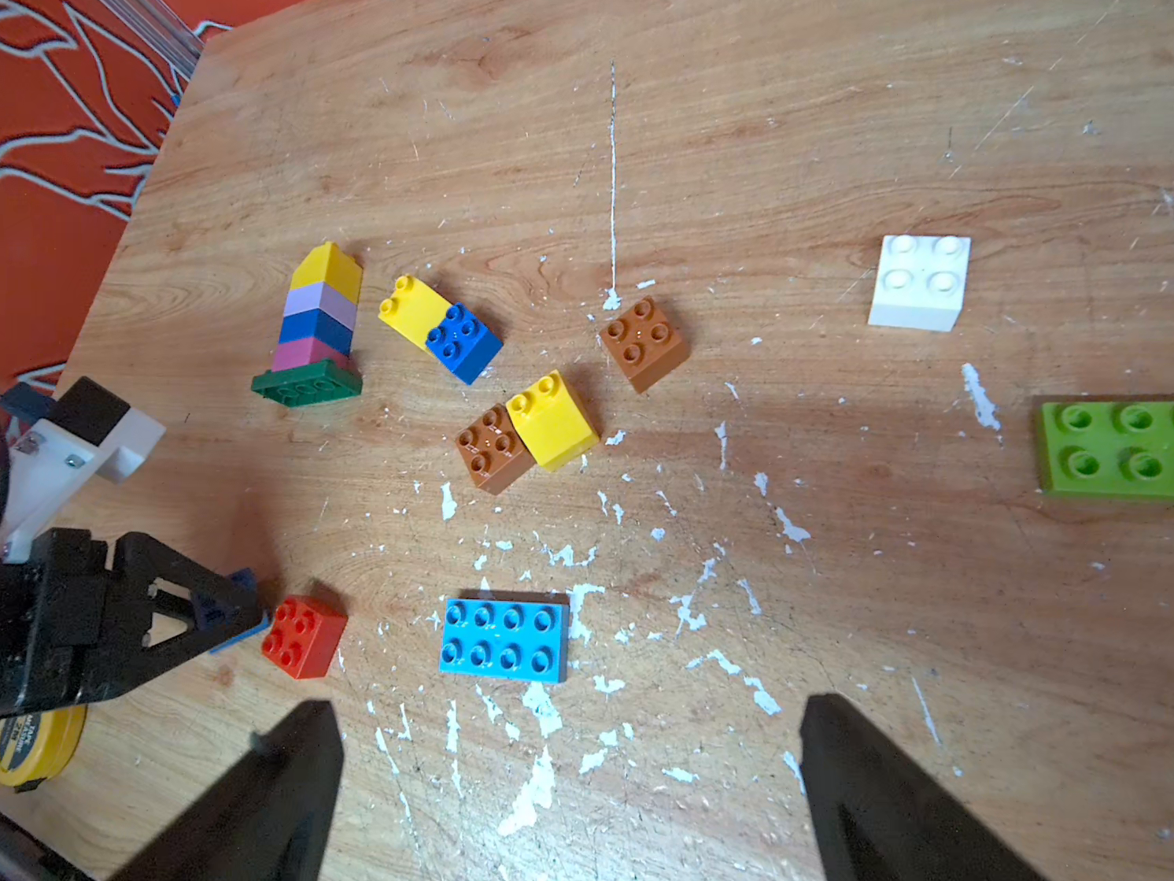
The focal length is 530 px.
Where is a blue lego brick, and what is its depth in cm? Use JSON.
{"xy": [503, 640], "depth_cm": 25.2}
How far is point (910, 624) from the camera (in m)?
0.202
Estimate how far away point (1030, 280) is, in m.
0.224
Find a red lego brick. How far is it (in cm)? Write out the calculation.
Location: (304, 637)
Edges: (272, 625), (335, 651)
Size in the image = sqrt((335 - 272)^2 + (651 - 625)^2) = 68 px
True size ≈ 3.7 cm
Distance = focal length * true size / size in the image = 530 * 3.7 / 68 = 28.8 cm
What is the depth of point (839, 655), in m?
0.208
